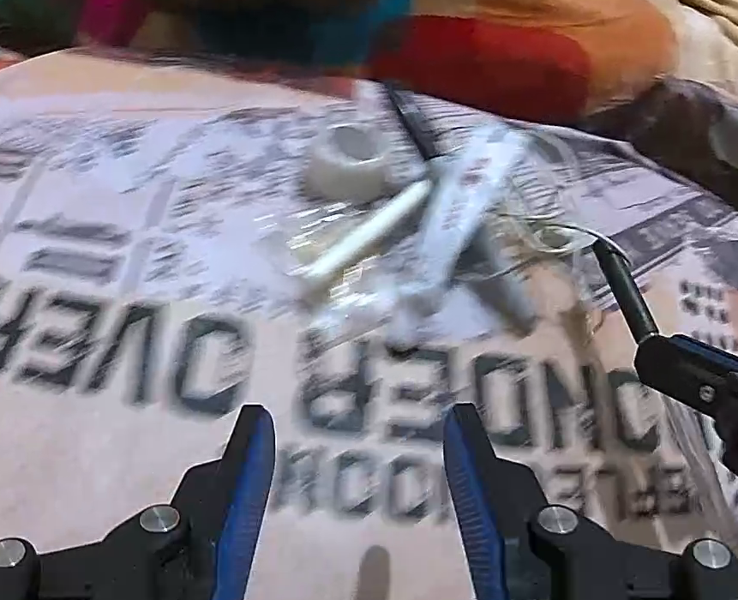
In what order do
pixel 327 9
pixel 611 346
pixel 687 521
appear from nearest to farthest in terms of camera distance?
pixel 687 521 < pixel 611 346 < pixel 327 9

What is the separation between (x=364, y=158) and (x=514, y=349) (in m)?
0.11

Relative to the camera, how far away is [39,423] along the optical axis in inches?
6.12

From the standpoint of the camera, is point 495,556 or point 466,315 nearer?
point 495,556

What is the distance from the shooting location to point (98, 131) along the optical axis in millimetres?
247

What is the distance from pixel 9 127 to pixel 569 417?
32.5 cm

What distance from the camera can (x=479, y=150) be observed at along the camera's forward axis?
0.711 ft

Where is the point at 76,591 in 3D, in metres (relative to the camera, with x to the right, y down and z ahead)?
(-0.043, 0.044, 0.060)

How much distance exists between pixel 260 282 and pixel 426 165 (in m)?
0.09

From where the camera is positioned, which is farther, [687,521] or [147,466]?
[687,521]

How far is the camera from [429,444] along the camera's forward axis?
0.597 feet

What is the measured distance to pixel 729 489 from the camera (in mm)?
189

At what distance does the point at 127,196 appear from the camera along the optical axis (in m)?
0.22

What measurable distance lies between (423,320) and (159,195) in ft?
0.44

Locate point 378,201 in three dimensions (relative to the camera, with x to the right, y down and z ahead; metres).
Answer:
(0.004, -0.045, 0.236)

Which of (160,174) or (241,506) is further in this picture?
(160,174)

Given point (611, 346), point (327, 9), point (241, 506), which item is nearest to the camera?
point (241, 506)

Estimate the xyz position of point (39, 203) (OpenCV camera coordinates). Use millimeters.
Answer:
(-156, -45, 211)

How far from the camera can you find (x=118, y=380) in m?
0.17

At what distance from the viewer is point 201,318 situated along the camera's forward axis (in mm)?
193

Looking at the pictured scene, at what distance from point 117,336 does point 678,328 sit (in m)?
0.26

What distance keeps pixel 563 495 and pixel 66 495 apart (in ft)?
0.58

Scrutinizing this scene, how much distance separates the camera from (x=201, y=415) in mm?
172
